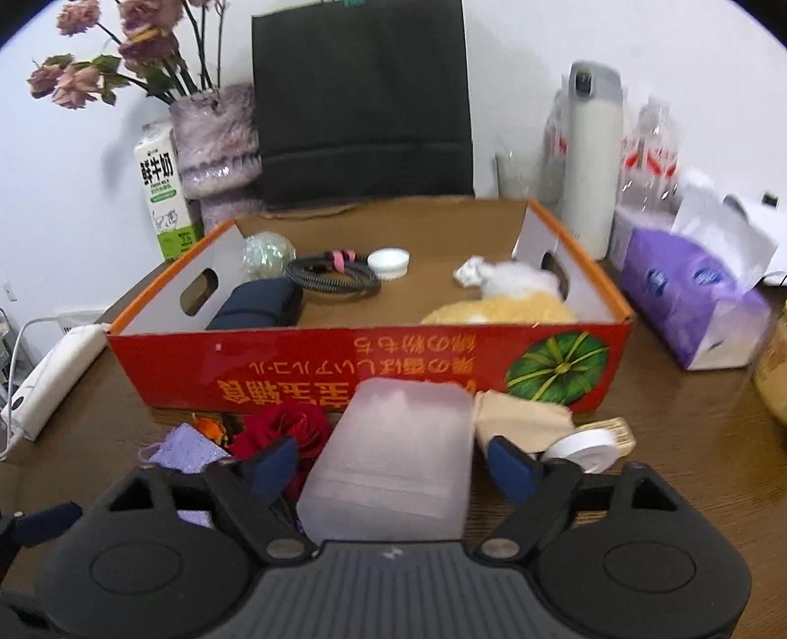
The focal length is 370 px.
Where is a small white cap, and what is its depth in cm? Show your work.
Location: (389, 262)
Edge pixels: (368, 264), (408, 264)
Size in the image = 408 - 368 = 40 px
Actual size ≈ 4.0 cm
Distance = focal length · actual size / size in the image = 370 · 4.0 / 40 = 37.0 cm
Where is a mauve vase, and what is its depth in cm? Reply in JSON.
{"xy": [217, 140], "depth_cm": 36.8}
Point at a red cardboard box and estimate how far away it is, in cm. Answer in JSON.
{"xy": [178, 364], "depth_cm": 20.0}
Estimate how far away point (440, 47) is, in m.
0.281
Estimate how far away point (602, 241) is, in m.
0.370
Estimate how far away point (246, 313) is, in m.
0.272
